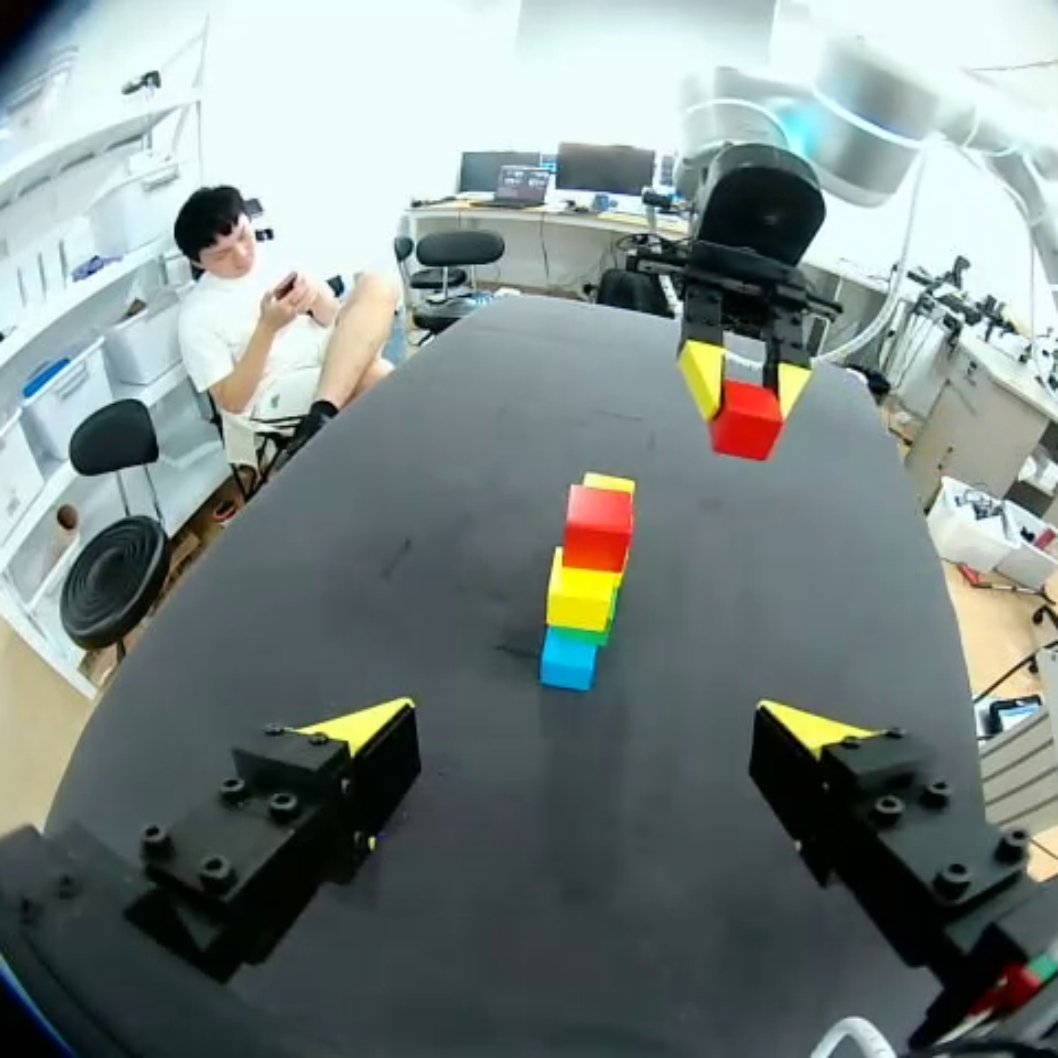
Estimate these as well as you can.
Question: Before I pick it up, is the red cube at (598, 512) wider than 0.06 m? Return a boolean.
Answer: False

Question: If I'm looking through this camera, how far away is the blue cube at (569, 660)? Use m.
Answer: 0.260

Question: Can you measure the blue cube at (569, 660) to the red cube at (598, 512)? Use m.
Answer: 0.093

